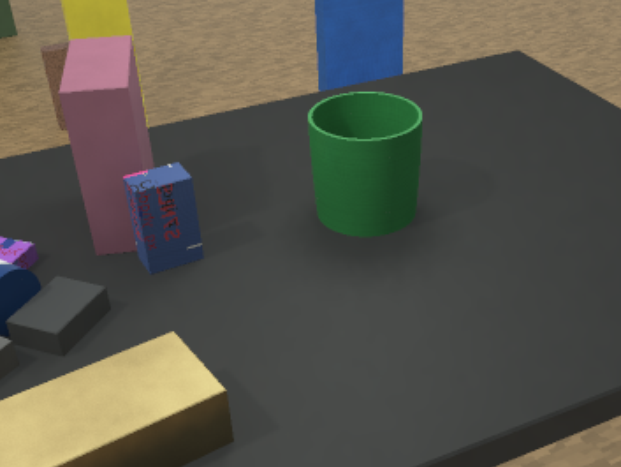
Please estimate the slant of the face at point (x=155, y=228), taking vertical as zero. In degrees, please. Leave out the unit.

0

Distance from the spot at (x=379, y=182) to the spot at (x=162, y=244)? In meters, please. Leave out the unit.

0.180

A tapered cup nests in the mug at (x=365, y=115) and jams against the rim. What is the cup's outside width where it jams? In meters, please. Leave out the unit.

0.088

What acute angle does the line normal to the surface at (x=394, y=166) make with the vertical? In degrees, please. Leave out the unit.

88

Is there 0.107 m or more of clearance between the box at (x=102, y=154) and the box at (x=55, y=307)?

no

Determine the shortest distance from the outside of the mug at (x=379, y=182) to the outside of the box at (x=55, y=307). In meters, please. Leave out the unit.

0.196

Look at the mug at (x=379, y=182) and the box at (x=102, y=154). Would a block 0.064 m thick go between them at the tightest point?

yes

